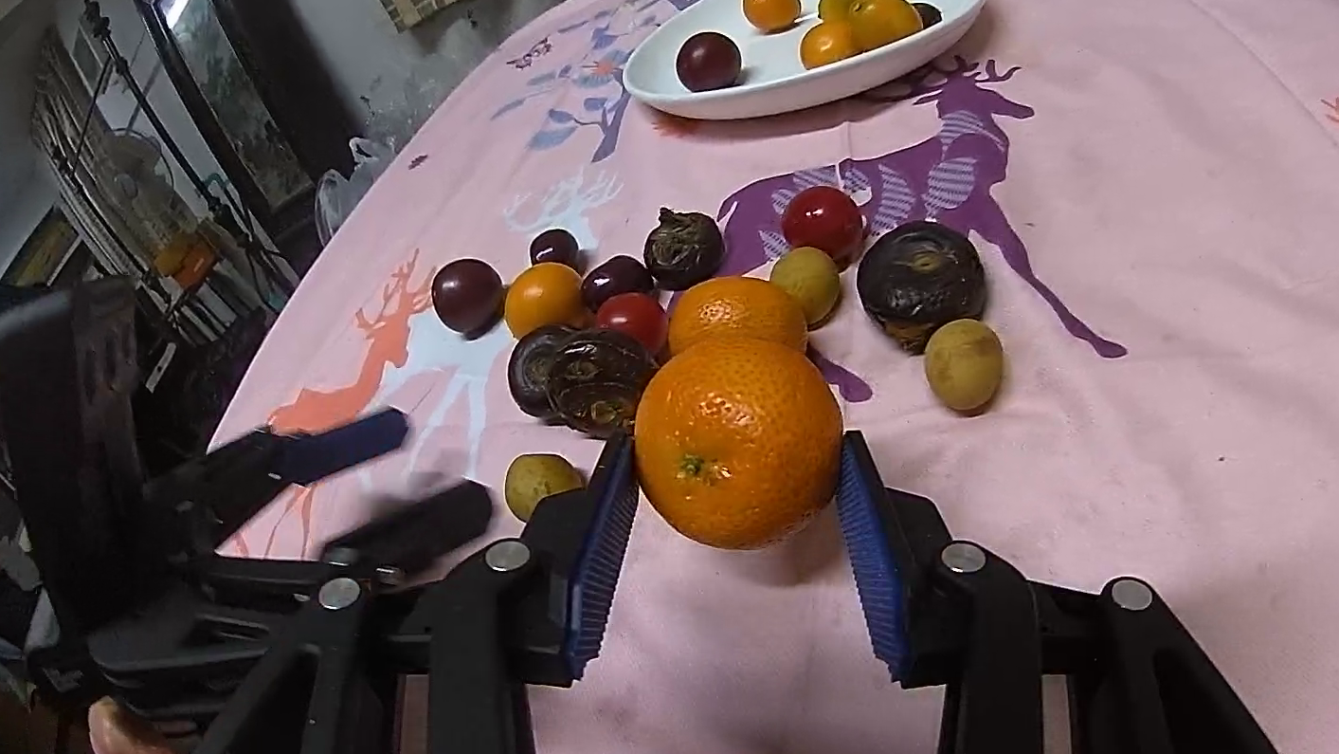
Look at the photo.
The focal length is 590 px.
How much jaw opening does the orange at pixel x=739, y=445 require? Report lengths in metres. 0.042 metres
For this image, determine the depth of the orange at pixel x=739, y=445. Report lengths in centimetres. 10.4 centimetres
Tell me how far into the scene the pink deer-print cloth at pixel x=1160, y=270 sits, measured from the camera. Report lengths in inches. 6.4 inches
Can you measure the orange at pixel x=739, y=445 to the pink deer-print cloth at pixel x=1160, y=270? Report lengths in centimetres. 15.9 centimetres
